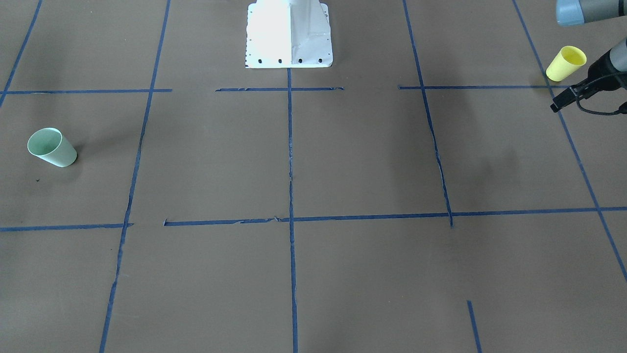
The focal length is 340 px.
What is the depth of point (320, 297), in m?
0.760
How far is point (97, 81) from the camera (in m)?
0.976
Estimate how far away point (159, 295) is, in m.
0.753
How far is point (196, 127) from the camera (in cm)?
92.9
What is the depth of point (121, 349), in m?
0.705
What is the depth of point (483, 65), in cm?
106.9
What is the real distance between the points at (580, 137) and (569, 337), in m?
0.556
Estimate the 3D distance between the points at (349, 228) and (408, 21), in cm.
74.7
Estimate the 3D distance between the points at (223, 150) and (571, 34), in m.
1.208
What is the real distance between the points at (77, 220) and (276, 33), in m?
0.732
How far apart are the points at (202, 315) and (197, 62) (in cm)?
71.6
